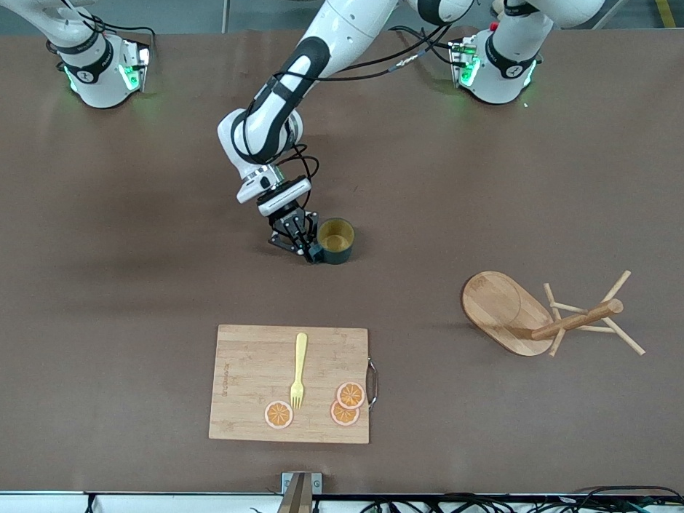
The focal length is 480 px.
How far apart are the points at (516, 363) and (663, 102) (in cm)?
84.4
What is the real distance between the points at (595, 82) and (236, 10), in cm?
178.1
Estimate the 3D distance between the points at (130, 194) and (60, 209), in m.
0.173
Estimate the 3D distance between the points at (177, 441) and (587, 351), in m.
0.901
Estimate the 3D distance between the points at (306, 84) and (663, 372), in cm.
96.2
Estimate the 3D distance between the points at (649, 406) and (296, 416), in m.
0.736
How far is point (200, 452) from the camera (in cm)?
98.6
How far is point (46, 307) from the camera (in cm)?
110.0
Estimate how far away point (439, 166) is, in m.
1.214
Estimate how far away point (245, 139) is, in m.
0.887
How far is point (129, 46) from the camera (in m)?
1.343
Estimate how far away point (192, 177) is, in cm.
121.3
